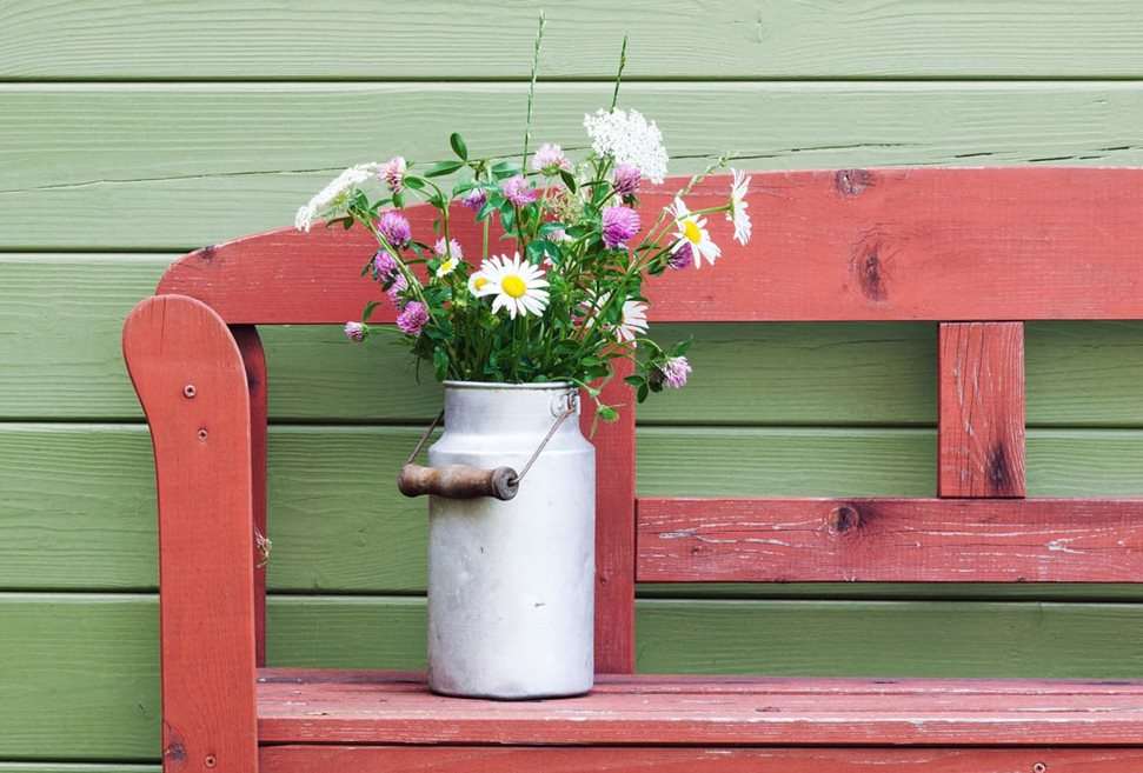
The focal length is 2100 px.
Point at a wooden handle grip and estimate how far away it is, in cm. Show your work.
Pixel: (458, 481)
Edge pixels: (397, 479), (518, 484)
Span in pixels = √((518 − 397)² + (484 − 479)²) = 121 px
Actual span ≈ 9.2 cm
Depth = focal length × actual span / span in pixels = 2100 × 9.2 / 121 = 159.7 cm
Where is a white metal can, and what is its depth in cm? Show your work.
Pixel: (513, 548)
Edge pixels: (509, 697), (516, 386)
Span in pixels = √((516 − 509)² + (697 − 386)²) = 311 px
Actual span ≈ 24.1 cm
Depth = focal length × actual span / span in pixels = 2100 × 24.1 / 311 = 162.7 cm
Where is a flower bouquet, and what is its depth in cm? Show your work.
Pixel: (522, 371)
Edge pixels: (498, 695), (540, 22)
Span in pixels = √((540 − 498)² + (695 − 22)²) = 674 px
Actual span ≈ 52.7 cm
Depth = focal length × actual span / span in pixels = 2100 × 52.7 / 674 = 164.2 cm
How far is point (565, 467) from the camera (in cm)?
163.3
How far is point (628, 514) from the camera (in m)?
1.810
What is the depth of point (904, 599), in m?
1.907
